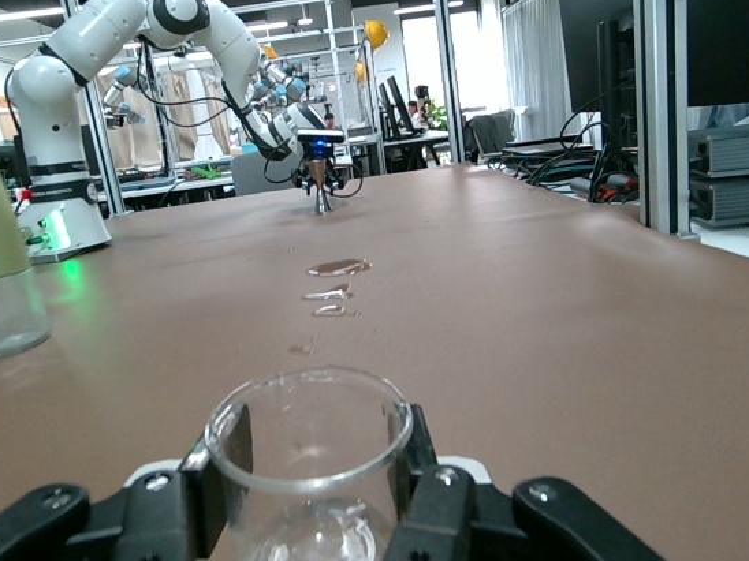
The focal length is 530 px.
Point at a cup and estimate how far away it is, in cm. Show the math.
Position in the image: (312, 492)
Opposite edges: (215, 464), (398, 464)
Size in the image = 398 - 215 = 183 px
True size: about 4.3 cm
Depth = focal length * true size / size in the image = 530 * 4.3 / 183 = 12.5 cm
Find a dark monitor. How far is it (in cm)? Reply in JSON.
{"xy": [727, 59], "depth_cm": 93.5}
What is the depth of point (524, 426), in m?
0.31
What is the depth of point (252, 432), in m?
0.15
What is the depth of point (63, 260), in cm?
107.3
